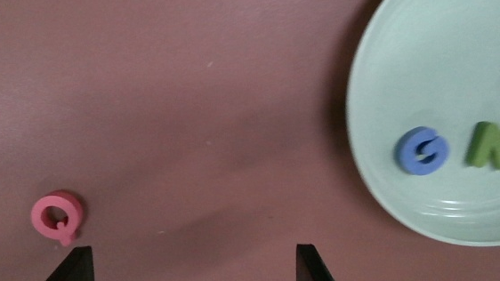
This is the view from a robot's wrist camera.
what is distance of the pale green plate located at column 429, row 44 to the camera
A. 13.8 cm
B. 22.0 cm
B.
How far is the blue letter located at column 422, row 149 displaced vertically from the end effector's aim, in the end effector frame?
A. up: 3.6 cm
B. down: 3.6 cm
A.
Estimate the vertical offset, in the tool frame, from the end-effector axis to the green letter located at column 484, row 144.
A. down: 4.0 cm
B. up: 4.0 cm
B.
The pale green plate: how far above or below the gripper axis, as the wrist camera sees it?
A. down: 10.5 cm
B. up: 10.5 cm
B.
What's the depth of the blue letter located at column 422, row 149 in this frame?
A. 34.2 cm
B. 22.9 cm
B.
In which direction and by how much should the end effector translate sideways to align with the green letter located at column 484, row 144?
A. left: 19.0 cm
B. right: 19.0 cm
B.
How far is the pale green plate laterally from where the fingertips are?
A. left: 14.8 cm
B. right: 14.8 cm
B.
